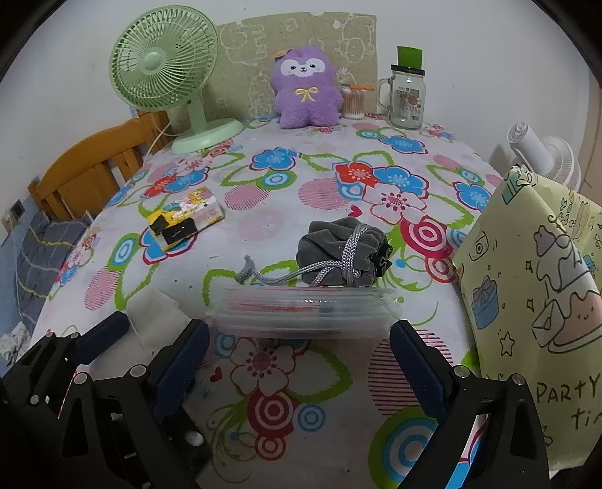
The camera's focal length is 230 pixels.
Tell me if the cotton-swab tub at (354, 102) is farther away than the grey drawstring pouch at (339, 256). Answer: yes
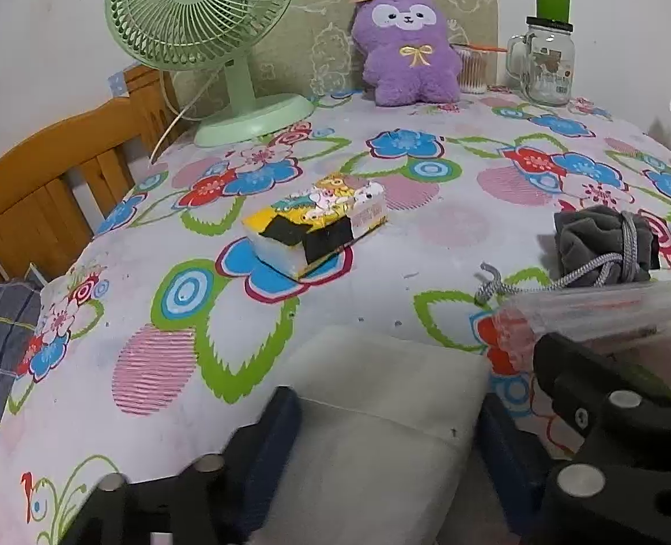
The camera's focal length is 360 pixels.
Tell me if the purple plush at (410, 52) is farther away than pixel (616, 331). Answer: yes
